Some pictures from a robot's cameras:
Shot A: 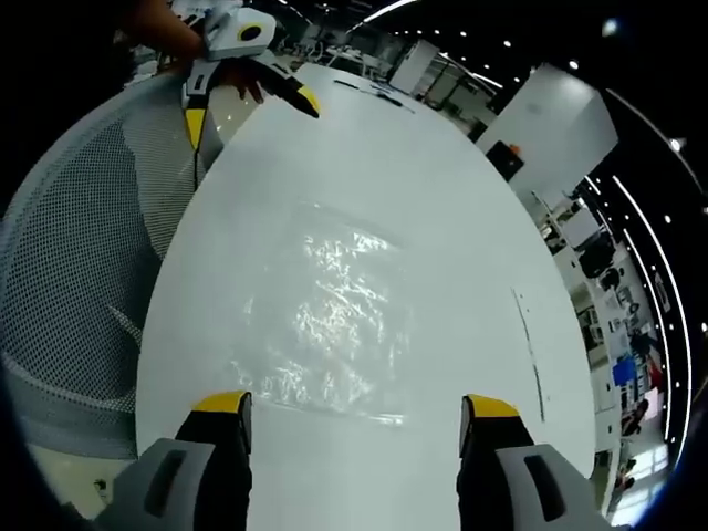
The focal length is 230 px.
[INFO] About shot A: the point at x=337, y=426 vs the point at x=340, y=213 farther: the point at x=340, y=213
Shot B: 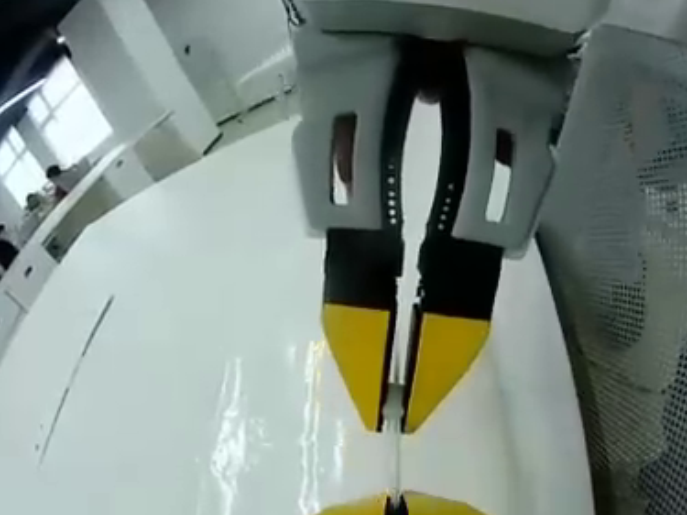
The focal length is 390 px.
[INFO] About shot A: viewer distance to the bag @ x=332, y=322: 227 mm
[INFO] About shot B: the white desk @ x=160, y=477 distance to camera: 256 mm
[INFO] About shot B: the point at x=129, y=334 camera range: 440 mm
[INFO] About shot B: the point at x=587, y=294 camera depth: 220 mm
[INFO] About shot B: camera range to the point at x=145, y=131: 3624 mm
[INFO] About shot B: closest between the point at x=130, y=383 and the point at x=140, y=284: the point at x=130, y=383
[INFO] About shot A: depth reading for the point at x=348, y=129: 479 mm
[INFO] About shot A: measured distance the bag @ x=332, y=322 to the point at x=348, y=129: 481 mm
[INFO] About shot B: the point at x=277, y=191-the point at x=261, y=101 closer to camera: the point at x=277, y=191
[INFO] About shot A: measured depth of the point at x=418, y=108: 1121 mm
